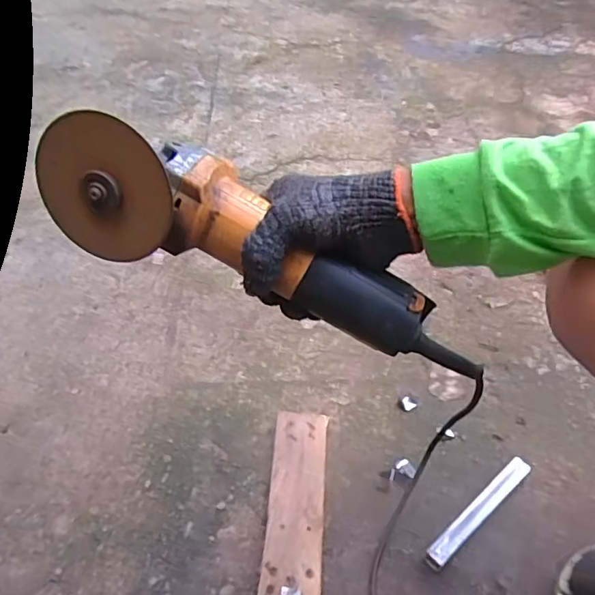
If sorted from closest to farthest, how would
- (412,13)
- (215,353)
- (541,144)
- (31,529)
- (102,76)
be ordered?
1. (541,144)
2. (31,529)
3. (215,353)
4. (102,76)
5. (412,13)

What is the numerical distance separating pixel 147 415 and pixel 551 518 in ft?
1.627

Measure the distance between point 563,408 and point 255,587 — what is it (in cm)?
45.2

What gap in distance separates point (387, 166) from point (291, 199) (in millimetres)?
817

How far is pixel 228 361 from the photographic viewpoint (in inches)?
29.03

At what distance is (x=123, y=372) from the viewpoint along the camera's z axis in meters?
0.717

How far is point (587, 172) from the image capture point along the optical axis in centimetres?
29.8

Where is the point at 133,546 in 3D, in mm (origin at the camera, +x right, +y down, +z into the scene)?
(-176, 267, 560)

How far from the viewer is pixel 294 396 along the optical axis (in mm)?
698

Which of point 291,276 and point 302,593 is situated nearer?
point 291,276

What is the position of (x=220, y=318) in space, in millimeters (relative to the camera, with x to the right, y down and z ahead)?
(-115, 32, 787)

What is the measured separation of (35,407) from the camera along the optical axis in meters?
0.673

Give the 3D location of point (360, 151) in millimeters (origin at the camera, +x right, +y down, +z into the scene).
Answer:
(136, -315, 1126)

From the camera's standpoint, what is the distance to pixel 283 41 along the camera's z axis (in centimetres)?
152.8

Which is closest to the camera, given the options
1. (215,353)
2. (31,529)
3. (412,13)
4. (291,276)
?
(291,276)

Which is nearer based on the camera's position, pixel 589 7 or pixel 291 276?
pixel 291 276

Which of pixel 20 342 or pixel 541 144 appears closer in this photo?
pixel 541 144

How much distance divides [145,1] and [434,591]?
1.824 meters

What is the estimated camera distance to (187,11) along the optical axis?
1629mm

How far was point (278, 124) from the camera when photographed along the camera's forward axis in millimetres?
1191

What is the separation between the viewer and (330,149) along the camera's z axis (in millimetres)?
1140

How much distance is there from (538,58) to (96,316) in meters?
1.397

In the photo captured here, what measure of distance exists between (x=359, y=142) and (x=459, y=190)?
2.838 ft
